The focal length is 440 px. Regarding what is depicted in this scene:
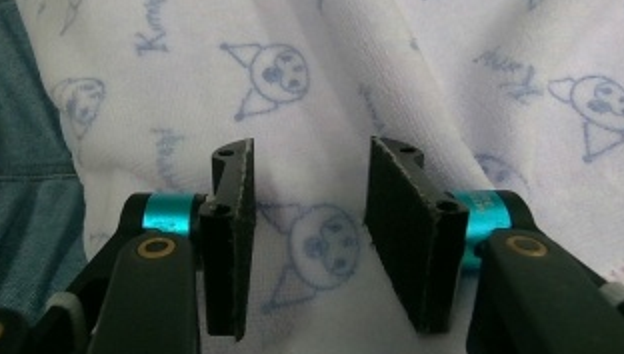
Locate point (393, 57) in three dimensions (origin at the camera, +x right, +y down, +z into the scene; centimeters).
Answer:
(2.2, -3.4, 12.3)

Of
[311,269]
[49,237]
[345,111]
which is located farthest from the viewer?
[49,237]

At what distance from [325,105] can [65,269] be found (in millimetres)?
163

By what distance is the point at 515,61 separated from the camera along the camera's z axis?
13.2 cm

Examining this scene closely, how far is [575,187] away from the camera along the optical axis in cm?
11.6

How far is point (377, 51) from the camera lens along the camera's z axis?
124 mm

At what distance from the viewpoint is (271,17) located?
13.5cm

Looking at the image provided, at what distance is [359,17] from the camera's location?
127 mm

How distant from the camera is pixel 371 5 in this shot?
127mm

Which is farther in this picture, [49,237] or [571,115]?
[49,237]

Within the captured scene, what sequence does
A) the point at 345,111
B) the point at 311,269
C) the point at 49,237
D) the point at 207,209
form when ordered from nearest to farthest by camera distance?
the point at 207,209, the point at 311,269, the point at 345,111, the point at 49,237

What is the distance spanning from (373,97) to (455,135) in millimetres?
24

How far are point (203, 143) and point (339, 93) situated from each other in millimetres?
43

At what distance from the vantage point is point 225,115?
0.123m

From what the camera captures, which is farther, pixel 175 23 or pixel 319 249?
pixel 175 23

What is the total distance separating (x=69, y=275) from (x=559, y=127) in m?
0.211

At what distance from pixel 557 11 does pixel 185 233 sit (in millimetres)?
134

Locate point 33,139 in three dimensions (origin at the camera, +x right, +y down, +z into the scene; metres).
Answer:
(-0.162, -0.022, 0.236)

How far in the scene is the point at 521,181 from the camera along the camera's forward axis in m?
0.115

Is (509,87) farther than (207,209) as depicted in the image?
Yes

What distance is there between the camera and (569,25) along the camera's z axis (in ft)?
0.458

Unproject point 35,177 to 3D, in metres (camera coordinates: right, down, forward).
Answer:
(-0.154, 0.000, 0.227)
